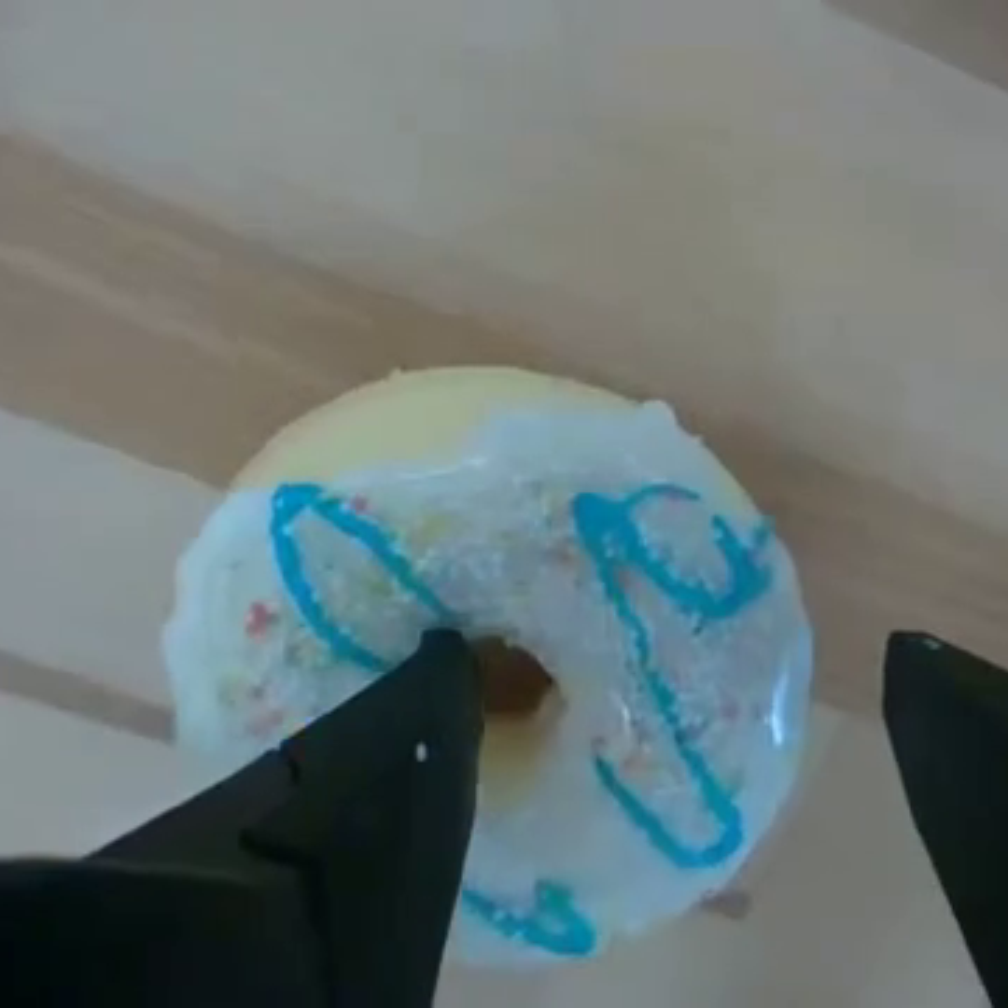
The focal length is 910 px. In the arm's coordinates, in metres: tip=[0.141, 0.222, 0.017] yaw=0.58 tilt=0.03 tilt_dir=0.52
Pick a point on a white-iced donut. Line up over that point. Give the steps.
White-iced donut: at (499, 659)
Spot straight below the gripper: (686, 666)
Gap right in the image ≈ -0.022 m
Gap up in the image ≈ 0.000 m
Image right, in the arm's axes = (cos(yaw), sin(yaw)) = (cos(0.58), sin(0.58)) = (0.836, 0.548)
Image up, in the arm's axes = (-sin(yaw), cos(yaw)) = (-0.548, 0.836)
Move = gap right × image right + gap up × image up = -0.022 × (0.836, 0.548) + 0.000 × (-0.548, 0.836) = (-0.018, -0.012) m
New position = tip + move = (0.141, 0.222) + (-0.018, -0.012) = (0.123, 0.210) m
Distance to move = √((-0.018)² + (-0.012)²) = 0.022 m
Lined up before moving (within 0.02 m)? 0.022 ≥ 0.02, so no
